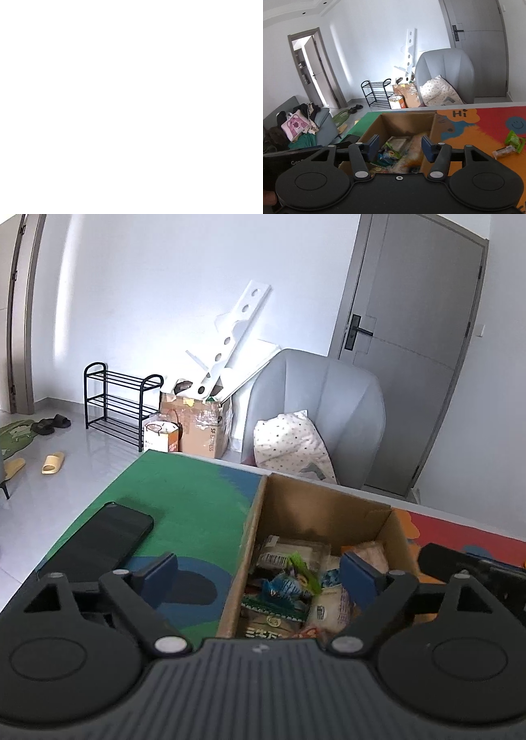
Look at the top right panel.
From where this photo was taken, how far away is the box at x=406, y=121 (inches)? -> Its depth is about 12.9 inches.
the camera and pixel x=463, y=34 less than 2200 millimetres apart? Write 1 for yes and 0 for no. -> 1
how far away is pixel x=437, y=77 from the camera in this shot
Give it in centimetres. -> Pixel x=437, y=77 sits about 91.4 centimetres away.
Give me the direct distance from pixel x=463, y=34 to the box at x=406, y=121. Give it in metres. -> Roughly 1.679 metres.
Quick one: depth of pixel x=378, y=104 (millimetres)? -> Its depth is about 2454 millimetres.
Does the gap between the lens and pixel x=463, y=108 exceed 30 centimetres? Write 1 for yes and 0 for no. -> 1
